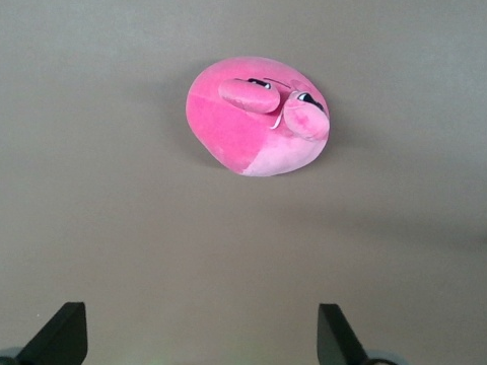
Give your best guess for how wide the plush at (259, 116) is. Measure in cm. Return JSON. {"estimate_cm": 16.9}
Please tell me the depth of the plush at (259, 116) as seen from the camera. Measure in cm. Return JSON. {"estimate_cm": 42.5}
